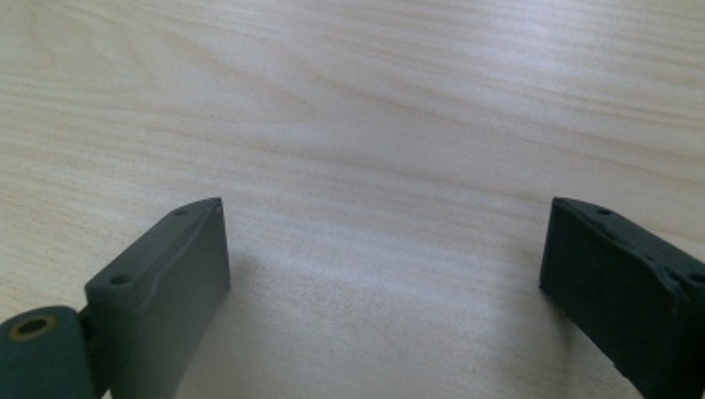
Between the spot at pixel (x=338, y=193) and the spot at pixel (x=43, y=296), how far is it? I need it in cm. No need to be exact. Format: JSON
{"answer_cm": 8}
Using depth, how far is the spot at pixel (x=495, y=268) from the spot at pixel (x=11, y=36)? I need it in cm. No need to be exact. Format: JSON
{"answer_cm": 19}
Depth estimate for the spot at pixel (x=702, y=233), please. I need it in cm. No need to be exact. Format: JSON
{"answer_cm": 11}
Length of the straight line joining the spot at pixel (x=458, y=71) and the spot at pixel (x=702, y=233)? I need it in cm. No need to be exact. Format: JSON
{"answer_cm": 9}
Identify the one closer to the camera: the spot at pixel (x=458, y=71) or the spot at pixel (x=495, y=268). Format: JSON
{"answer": "spot at pixel (x=495, y=268)"}
